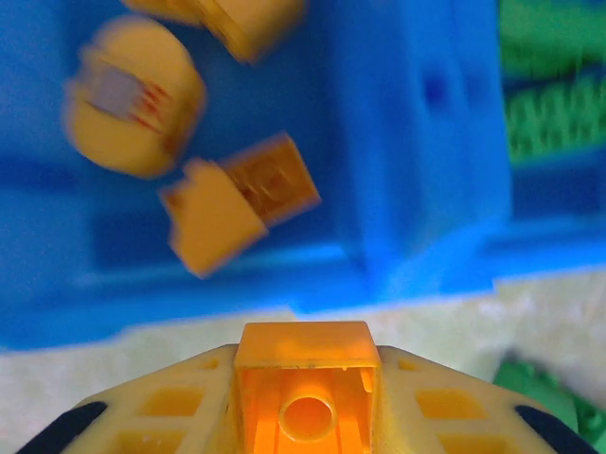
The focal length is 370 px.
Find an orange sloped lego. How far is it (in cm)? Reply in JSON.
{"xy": [308, 377], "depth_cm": 8.1}
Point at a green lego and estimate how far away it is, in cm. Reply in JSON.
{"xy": [556, 118], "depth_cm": 18.4}
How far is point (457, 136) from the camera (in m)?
0.089
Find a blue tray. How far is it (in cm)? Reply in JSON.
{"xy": [383, 89], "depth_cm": 10.6}
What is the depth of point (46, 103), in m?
0.164
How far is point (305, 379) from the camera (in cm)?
8.1
